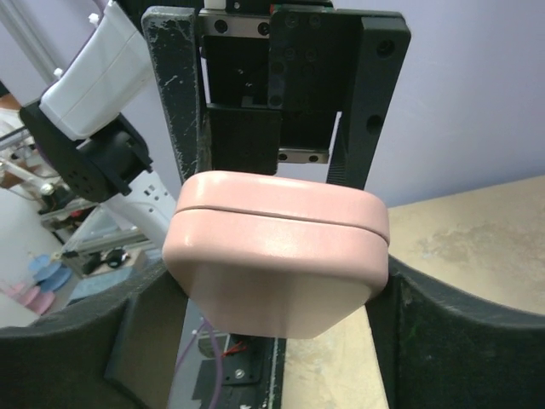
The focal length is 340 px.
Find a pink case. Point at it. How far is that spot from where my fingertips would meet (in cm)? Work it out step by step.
Where the fingertips would meet: at (275, 244), depth ≈ 15.0 cm
Pink case: at (277, 256), depth ≈ 9.2 cm
Ahead = object depth − fingertip depth = 9.2 − 15.0 = -5.8 cm
Right of the fingertips ≈ 0.1 cm
Down from the fingertips ≈ -0.3 cm
Straight-line distance = √(ahead² + right² + down²) = √((-5.8)² + 0.1² + (-0.3)²) = 5.8 cm
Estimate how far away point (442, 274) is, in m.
0.556
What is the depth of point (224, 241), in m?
0.093
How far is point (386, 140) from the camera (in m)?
0.669
